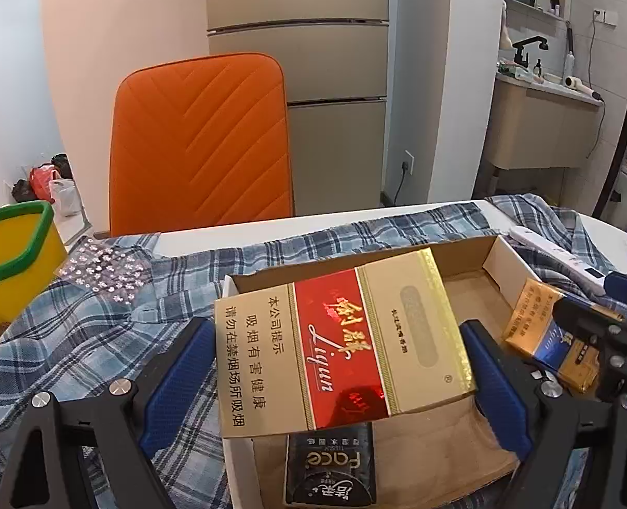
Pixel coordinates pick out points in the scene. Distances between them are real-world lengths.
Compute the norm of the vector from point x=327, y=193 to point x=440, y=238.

76.7 cm

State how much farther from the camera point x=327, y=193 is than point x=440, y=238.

73.8 cm

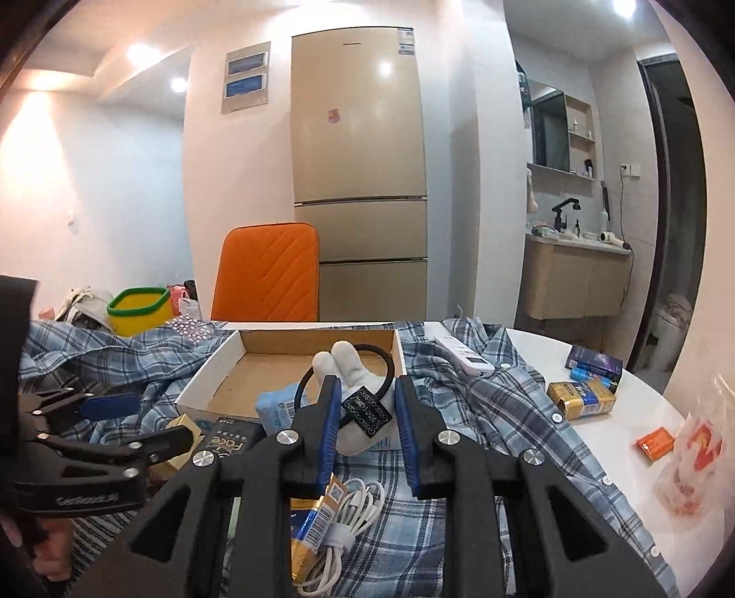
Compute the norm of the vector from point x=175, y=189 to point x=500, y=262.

349.3 cm

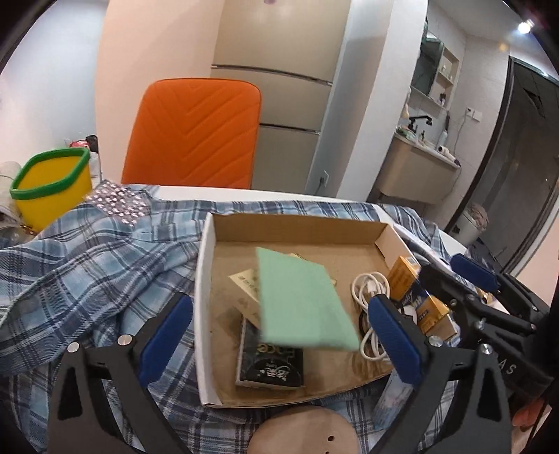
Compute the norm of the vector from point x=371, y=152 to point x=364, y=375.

119.7 cm

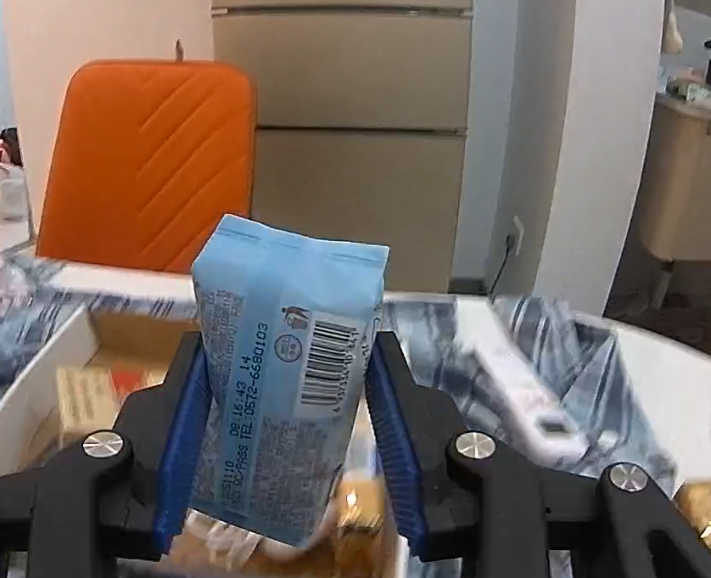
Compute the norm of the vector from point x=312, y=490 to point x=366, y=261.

5.6 cm

